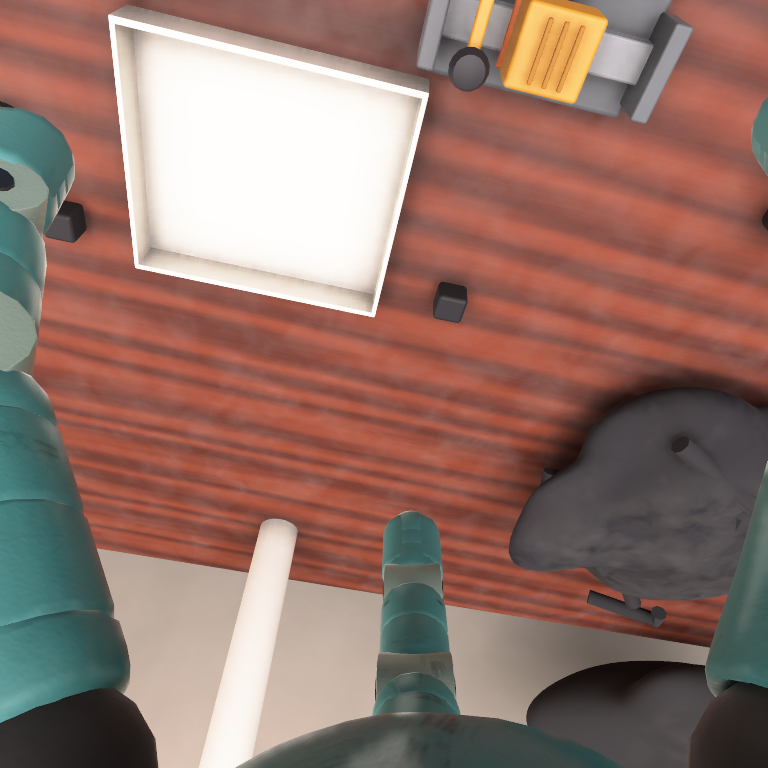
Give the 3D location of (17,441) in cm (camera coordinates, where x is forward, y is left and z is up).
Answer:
(6.2, 3.9, -0.6)

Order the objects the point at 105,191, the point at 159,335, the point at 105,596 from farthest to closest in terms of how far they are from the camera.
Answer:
the point at 159,335
the point at 105,191
the point at 105,596

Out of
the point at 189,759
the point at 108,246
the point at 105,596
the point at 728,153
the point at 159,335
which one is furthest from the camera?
the point at 189,759

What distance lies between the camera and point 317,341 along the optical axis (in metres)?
0.618

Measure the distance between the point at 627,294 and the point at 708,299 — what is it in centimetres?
7.6

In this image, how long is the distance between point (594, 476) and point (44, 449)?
61.9 cm

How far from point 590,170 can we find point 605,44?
0.342 ft

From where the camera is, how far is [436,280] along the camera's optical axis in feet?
1.825

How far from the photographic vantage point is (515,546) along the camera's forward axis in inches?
26.46

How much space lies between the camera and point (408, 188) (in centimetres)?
49.5

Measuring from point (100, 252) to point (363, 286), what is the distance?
0.256 meters

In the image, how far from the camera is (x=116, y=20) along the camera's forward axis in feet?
1.291

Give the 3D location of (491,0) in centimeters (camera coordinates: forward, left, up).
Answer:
(34.1, -6.3, 22.5)

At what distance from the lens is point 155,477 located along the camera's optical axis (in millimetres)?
804

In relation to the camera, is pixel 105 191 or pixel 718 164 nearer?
pixel 718 164

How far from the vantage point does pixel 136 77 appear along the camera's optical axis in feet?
1.463

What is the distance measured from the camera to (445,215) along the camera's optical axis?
0.510 meters

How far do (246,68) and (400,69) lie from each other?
0.116 metres

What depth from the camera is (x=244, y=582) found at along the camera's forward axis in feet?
4.195

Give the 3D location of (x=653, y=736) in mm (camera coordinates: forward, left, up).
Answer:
(893, -415, -543)

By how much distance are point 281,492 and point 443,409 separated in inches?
10.96

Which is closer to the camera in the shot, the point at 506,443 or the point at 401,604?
the point at 401,604
